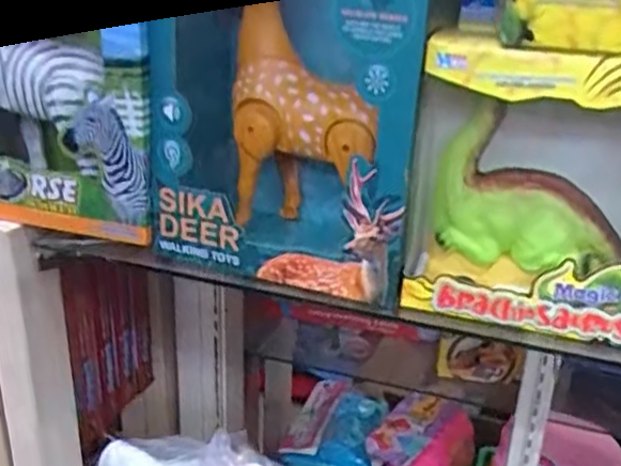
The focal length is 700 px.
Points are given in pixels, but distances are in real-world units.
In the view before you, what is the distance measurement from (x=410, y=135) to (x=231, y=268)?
0.624 ft

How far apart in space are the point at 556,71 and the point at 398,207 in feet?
0.47

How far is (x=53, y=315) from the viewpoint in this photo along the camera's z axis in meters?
0.63

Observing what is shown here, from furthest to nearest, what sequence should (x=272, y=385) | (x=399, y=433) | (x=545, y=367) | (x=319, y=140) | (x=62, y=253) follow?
(x=272, y=385) → (x=399, y=433) → (x=545, y=367) → (x=62, y=253) → (x=319, y=140)

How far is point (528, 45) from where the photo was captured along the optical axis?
443 millimetres

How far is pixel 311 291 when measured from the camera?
0.56 m

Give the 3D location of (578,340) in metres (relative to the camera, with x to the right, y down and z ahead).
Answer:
(0.198, 0.079, 0.505)

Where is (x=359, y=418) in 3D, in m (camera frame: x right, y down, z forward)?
(0.087, 0.329, 1.238)

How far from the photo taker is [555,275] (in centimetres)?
49.2

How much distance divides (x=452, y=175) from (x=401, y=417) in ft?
2.39

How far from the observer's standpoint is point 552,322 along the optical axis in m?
0.51

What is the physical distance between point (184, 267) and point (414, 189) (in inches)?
8.03

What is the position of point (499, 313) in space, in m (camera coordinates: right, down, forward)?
(0.142, 0.061, 0.518)

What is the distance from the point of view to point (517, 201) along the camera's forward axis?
0.50 meters

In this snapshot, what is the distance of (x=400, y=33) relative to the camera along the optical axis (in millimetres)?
469

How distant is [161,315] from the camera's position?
841mm

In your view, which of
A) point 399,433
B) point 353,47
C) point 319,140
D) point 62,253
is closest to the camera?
point 353,47

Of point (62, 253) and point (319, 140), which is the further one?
point (62, 253)

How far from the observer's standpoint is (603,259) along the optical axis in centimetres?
50.8

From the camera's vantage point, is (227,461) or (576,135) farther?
(227,461)

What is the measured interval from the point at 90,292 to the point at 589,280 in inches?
19.72

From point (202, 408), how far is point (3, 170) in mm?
533

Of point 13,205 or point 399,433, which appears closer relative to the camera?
point 13,205
